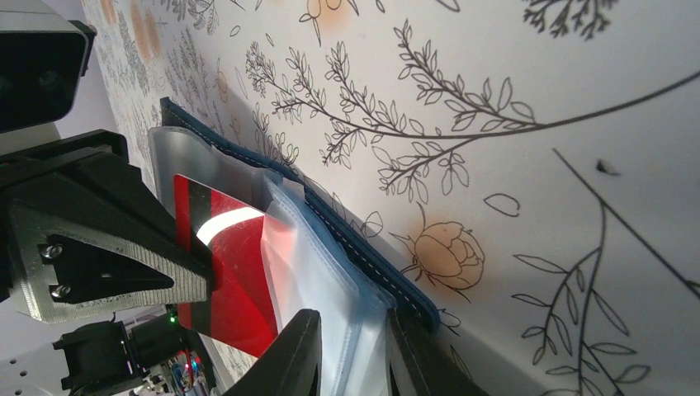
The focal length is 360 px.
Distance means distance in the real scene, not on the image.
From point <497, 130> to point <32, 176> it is 0.170 m.
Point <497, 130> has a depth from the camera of 0.062 m.
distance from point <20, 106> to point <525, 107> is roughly 0.172 m
